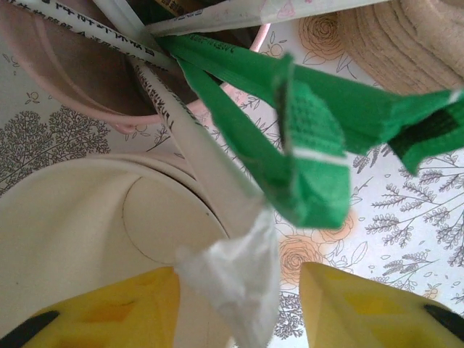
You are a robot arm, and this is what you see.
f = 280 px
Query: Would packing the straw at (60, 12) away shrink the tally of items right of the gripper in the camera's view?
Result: no
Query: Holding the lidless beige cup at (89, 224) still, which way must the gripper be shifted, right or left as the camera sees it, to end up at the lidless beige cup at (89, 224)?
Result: left
